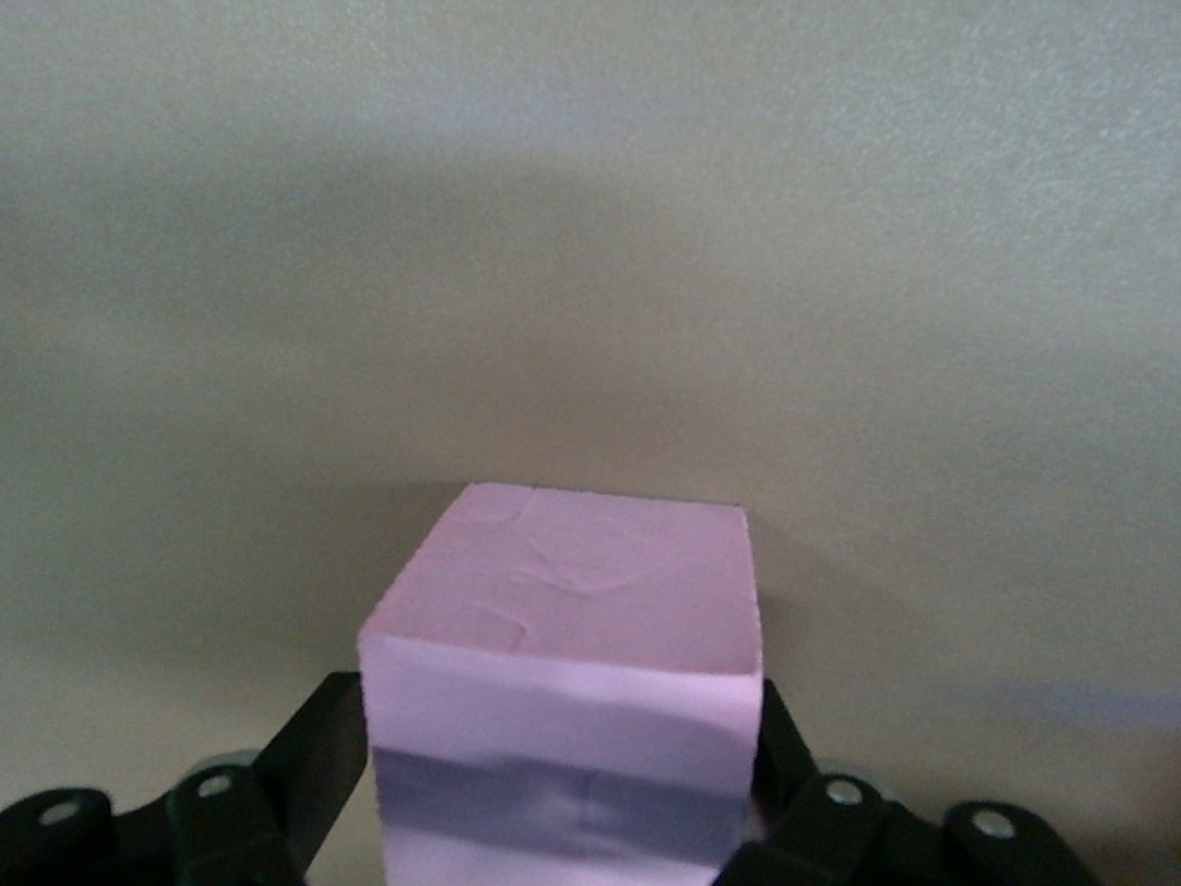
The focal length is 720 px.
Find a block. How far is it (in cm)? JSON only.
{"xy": [563, 654], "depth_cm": 10.3}
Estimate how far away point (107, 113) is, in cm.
14.3
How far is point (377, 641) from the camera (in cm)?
10.3
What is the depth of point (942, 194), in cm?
13.0
